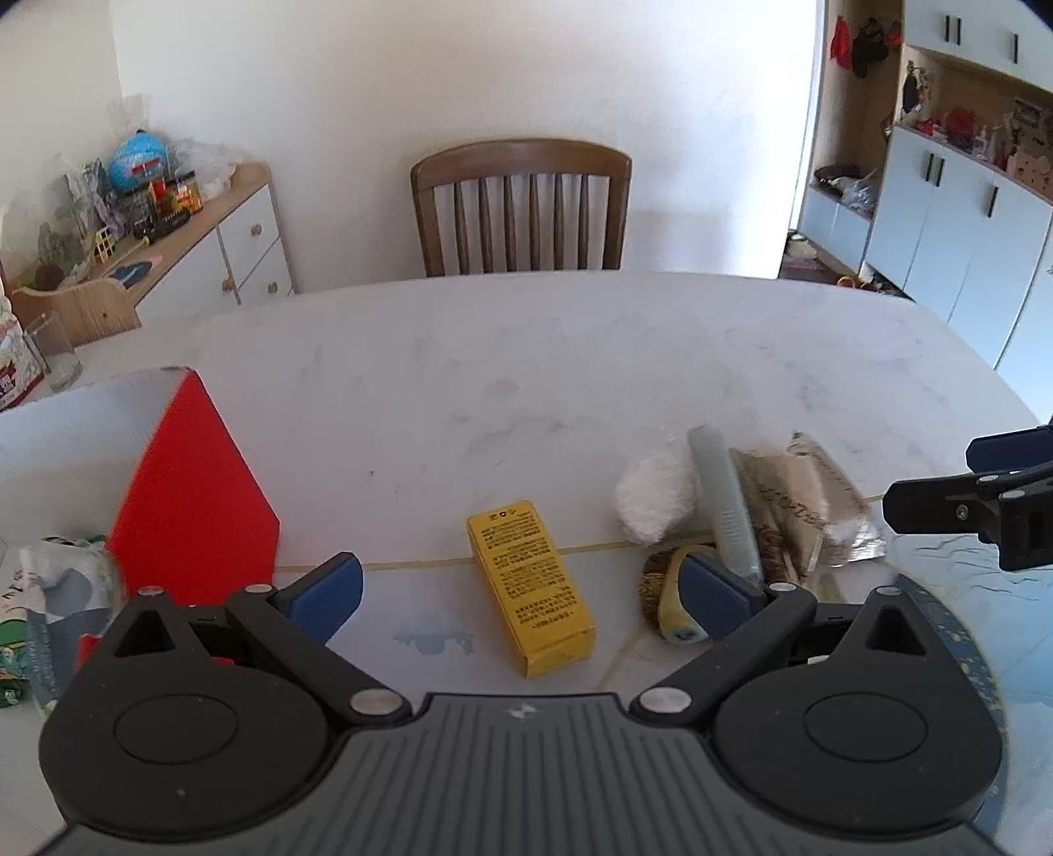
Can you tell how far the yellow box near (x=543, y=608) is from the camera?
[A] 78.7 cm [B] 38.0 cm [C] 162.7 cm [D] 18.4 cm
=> D
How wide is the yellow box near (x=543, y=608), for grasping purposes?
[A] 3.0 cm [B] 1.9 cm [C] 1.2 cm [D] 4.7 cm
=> A
